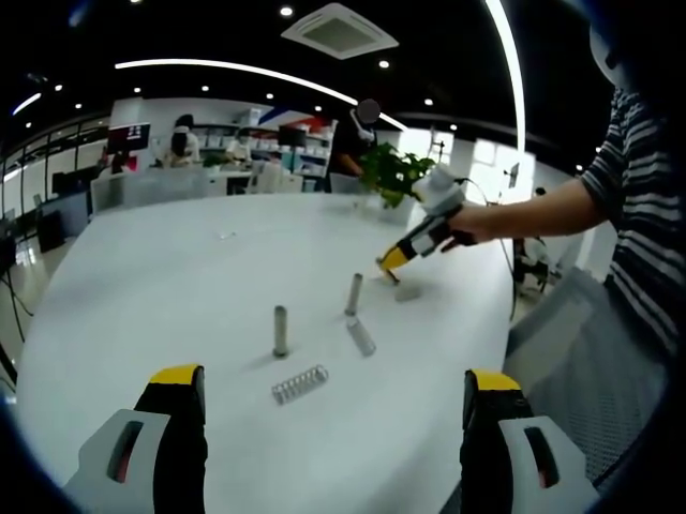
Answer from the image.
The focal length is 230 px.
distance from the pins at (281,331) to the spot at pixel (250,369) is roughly 5.1 centimetres
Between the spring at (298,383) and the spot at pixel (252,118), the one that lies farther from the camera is the spot at pixel (252,118).
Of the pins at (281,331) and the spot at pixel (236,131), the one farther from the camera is the spot at pixel (236,131).
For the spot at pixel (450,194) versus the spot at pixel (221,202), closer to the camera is the spot at pixel (450,194).
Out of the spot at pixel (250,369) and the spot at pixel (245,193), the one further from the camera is the spot at pixel (245,193).
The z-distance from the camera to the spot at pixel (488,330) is 29.5 centimetres.
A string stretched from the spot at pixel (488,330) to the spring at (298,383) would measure 29.7 centimetres.
